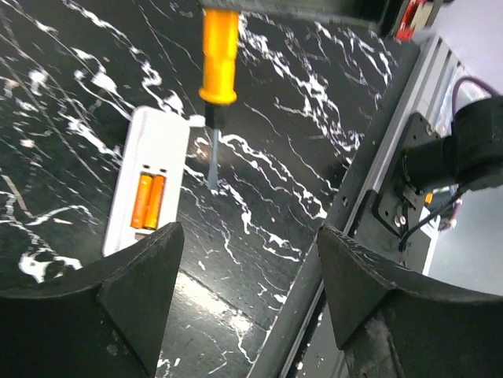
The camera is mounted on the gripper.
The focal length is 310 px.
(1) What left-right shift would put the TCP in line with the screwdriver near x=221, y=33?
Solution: 1.3 centimetres left
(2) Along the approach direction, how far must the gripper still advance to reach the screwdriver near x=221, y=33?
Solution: roughly 6.4 centimetres
